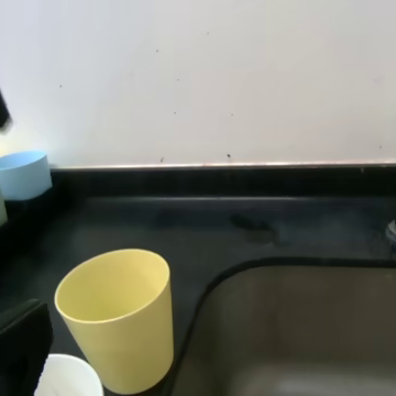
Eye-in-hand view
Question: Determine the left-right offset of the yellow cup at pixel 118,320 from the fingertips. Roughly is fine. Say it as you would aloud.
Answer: Left: sixty-four millimetres

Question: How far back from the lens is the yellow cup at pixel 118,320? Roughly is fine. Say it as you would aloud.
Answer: Two hundred eleven millimetres

